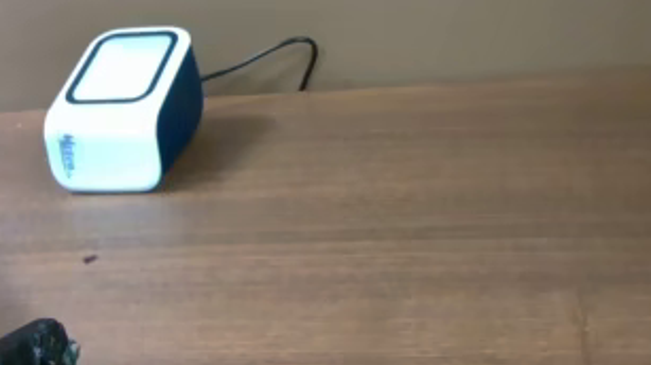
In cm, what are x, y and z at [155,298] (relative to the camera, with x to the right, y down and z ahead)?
(-9.7, 6.6, 42.5)

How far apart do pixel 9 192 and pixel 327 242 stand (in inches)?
10.78

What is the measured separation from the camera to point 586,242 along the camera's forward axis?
40.2 centimetres

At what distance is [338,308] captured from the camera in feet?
1.278

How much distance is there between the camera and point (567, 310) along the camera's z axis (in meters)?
0.358

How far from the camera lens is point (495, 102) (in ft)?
1.889

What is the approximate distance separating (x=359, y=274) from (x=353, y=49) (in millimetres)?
280

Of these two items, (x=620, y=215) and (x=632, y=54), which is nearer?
(x=620, y=215)

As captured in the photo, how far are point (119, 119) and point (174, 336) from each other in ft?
0.597

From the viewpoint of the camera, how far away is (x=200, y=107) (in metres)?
0.591

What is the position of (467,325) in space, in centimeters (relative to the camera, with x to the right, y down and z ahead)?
(7.5, 7.4, 36.4)

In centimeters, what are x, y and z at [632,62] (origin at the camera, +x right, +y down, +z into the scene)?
(28.1, -10.8, 59.4)

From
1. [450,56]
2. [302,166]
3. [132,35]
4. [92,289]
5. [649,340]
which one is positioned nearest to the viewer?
[649,340]

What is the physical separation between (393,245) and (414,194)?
0.058m

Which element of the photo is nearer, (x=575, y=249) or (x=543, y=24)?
(x=575, y=249)

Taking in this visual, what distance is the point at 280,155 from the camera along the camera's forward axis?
0.551 m

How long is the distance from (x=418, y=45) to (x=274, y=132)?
0.155 meters

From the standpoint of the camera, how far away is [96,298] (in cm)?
43.2

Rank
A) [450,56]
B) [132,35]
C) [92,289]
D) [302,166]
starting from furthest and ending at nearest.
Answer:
[450,56]
[132,35]
[302,166]
[92,289]

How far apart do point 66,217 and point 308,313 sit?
218mm

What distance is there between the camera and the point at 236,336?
15.17 inches

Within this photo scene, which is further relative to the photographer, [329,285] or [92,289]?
[92,289]

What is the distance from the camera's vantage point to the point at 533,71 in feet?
2.010
